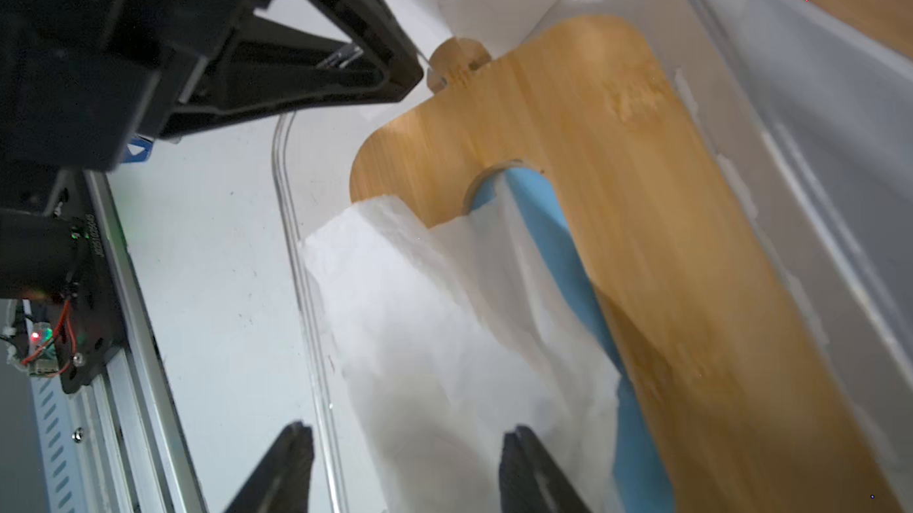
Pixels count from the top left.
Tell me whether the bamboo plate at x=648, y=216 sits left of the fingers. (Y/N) N
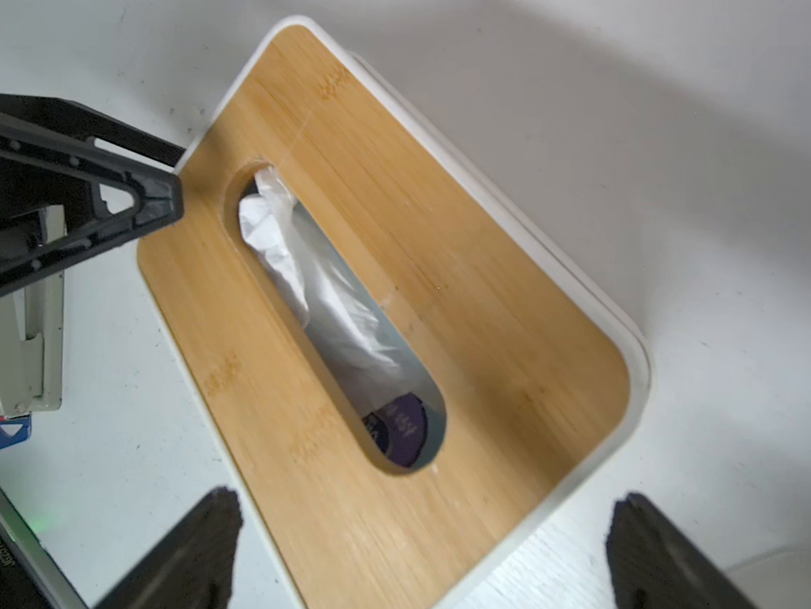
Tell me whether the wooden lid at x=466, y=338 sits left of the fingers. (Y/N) N
